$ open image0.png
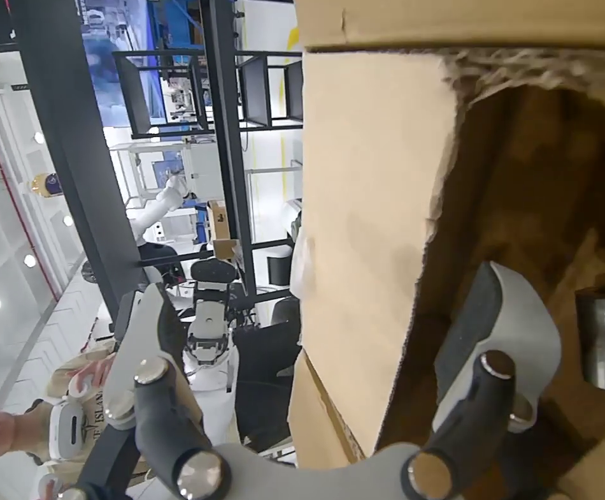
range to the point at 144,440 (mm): 67
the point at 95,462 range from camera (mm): 74
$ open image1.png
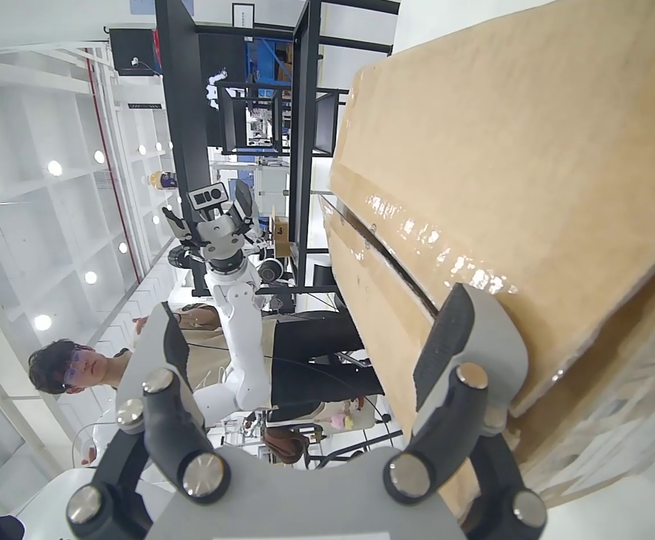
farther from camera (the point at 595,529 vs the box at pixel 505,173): point at 595,529
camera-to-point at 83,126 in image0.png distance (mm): 699
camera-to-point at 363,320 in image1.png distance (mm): 228
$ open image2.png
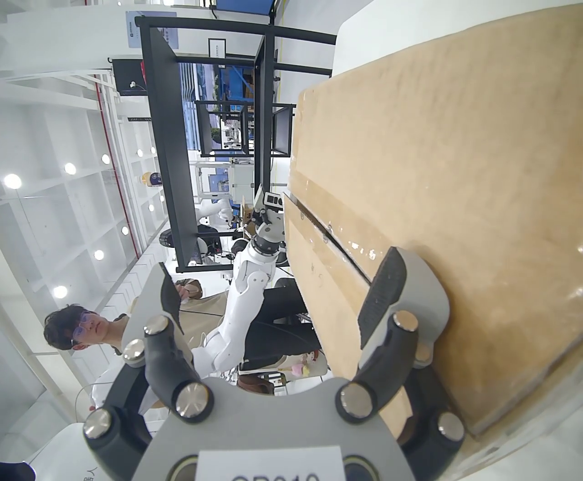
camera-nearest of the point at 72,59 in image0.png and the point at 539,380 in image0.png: point at 539,380 in image0.png
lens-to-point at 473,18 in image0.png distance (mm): 65
